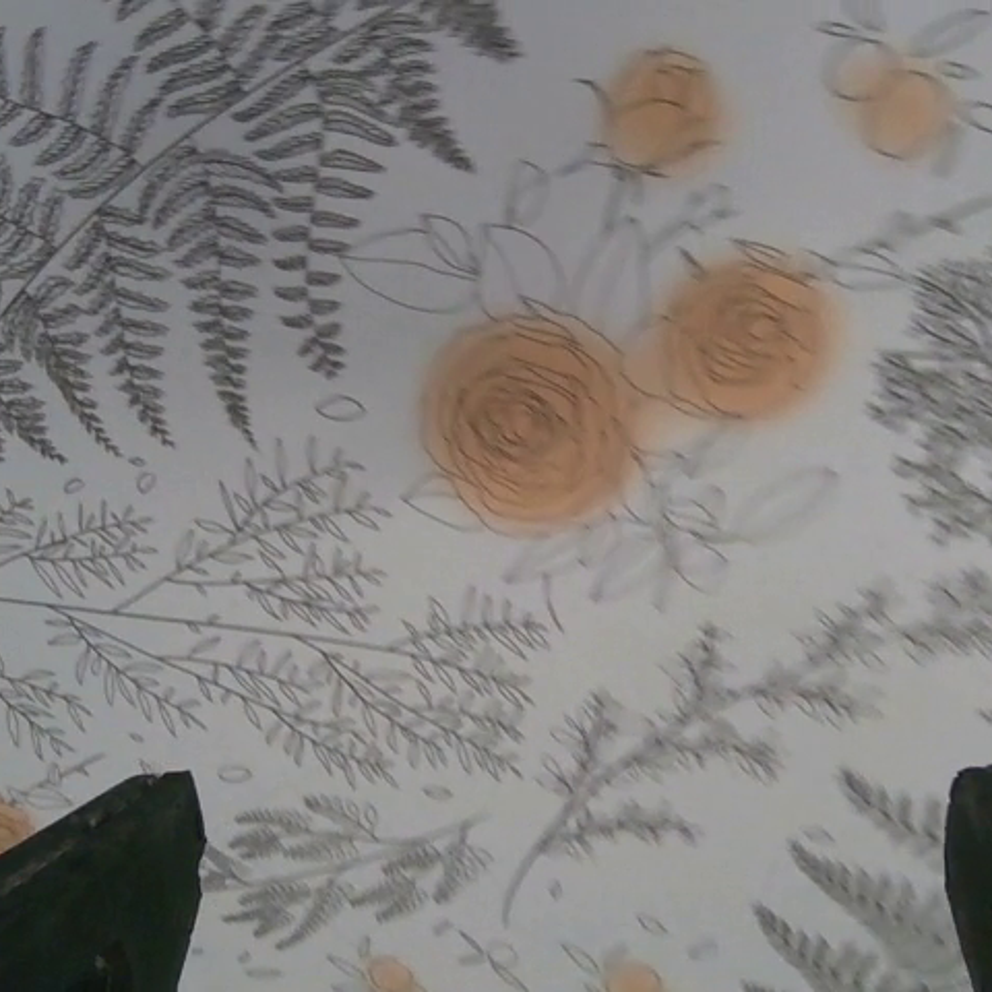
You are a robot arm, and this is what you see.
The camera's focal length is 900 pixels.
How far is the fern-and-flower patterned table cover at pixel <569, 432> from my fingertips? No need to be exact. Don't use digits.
eighty-two millimetres

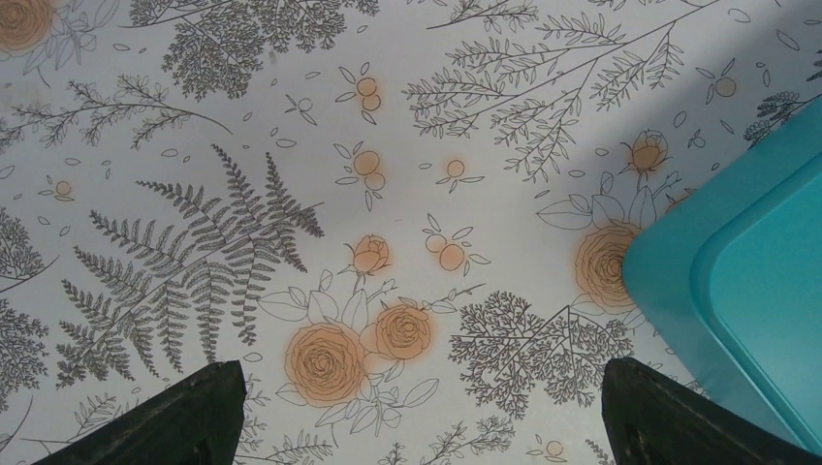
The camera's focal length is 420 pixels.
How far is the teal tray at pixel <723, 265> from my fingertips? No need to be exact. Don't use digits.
one hundred fourteen millimetres

